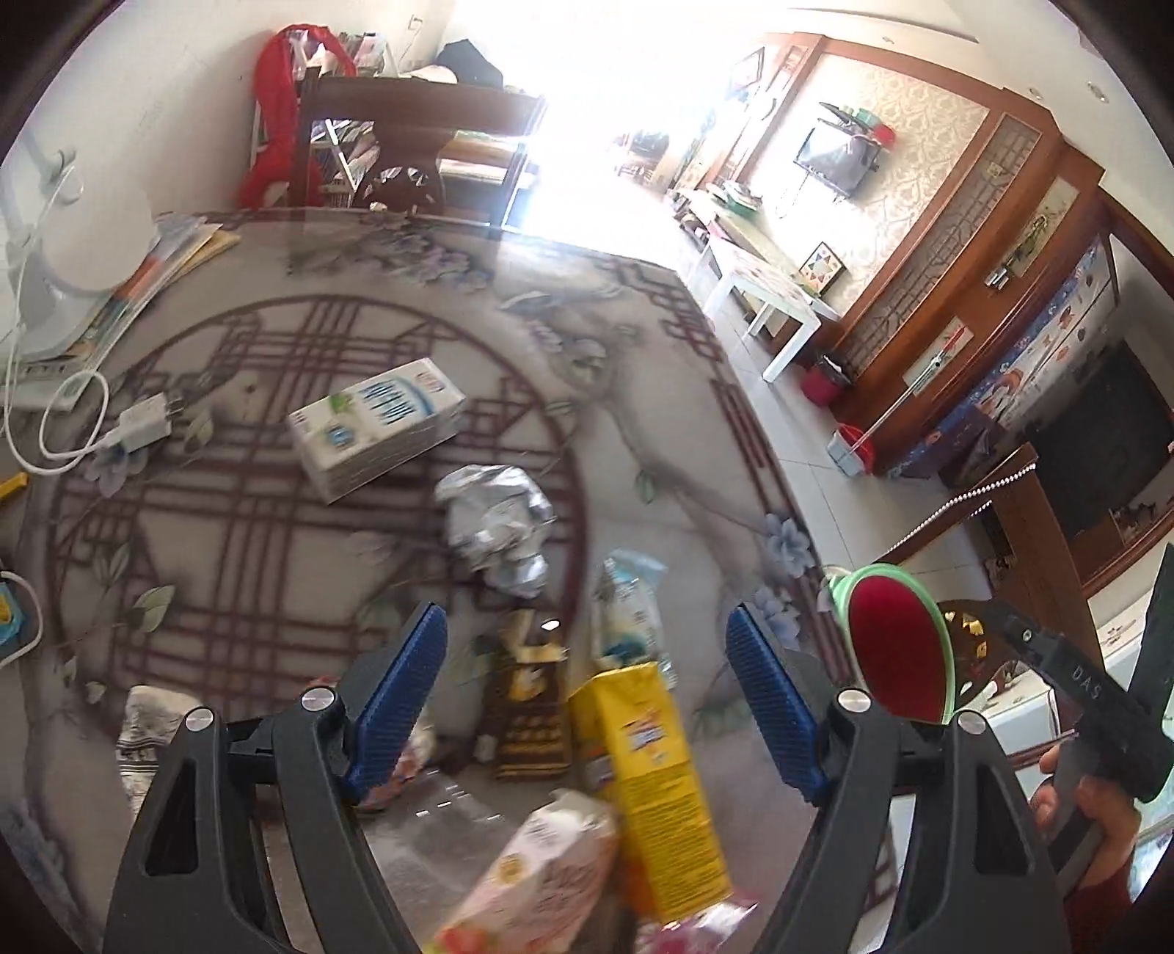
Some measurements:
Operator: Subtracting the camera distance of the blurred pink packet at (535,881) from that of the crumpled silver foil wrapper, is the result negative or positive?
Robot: positive
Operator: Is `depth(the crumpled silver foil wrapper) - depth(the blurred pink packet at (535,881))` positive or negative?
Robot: positive
